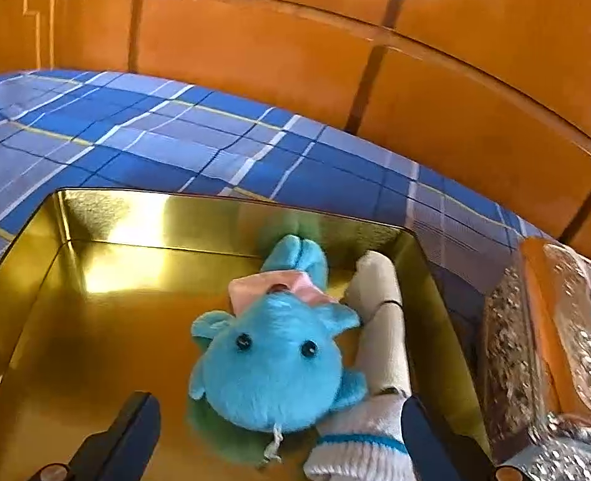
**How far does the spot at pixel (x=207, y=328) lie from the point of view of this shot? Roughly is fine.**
~22cm

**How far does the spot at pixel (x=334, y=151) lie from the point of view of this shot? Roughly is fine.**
~46cm

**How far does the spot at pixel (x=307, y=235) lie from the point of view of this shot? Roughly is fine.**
~29cm

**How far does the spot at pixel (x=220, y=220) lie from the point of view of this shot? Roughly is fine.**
~27cm

